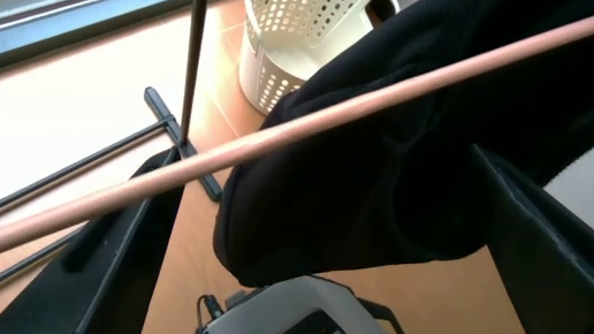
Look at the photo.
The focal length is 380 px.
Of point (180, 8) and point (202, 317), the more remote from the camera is point (180, 8).
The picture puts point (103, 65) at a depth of 46 inches.
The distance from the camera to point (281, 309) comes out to 34 inches.
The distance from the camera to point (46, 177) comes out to 39 inches.
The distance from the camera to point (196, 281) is 41 inches.
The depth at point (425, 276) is 51 inches.
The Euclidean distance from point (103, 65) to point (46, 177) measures 16 inches.
